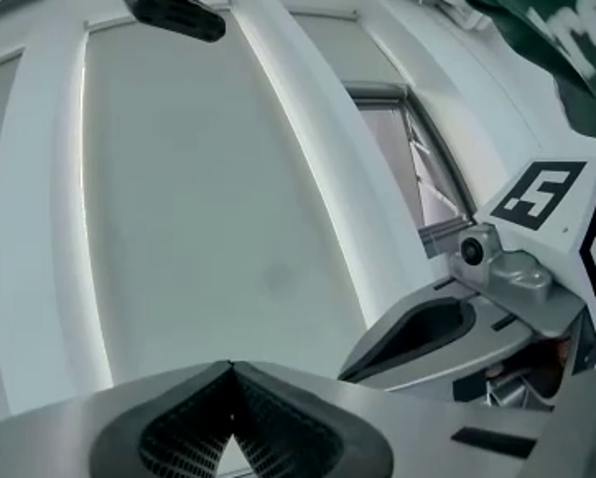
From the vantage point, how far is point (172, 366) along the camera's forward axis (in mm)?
538

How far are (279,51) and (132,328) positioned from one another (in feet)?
3.48

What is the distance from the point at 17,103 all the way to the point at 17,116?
67 millimetres

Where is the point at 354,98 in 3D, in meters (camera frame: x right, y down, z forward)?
(0.299, -0.670, 1.146)

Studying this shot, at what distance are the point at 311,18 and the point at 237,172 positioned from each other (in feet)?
3.86

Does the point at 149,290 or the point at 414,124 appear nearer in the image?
the point at 149,290

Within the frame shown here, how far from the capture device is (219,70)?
841 mm

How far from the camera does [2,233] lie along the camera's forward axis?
31.8cm

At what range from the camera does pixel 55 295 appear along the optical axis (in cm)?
35.0

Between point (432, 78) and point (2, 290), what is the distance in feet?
6.13

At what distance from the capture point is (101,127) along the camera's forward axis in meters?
0.62

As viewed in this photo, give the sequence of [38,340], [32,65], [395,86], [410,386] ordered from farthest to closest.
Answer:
[395,86] > [32,65] > [38,340] > [410,386]

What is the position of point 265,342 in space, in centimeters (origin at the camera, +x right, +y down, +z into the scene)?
(-7.7, 27.7, 63.8)

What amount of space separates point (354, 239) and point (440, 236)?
547 millimetres

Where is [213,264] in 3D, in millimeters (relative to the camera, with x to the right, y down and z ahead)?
(-226, 70, 643)

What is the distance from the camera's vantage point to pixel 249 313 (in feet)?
2.11

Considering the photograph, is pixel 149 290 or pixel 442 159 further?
pixel 442 159

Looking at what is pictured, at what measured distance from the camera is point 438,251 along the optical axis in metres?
1.05

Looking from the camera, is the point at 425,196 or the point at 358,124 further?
the point at 425,196

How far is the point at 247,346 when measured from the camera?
24.32 inches

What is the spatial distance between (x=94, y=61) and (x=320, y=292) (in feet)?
4.12

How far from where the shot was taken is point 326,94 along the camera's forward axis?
717 mm

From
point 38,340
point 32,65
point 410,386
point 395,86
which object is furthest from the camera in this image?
point 395,86
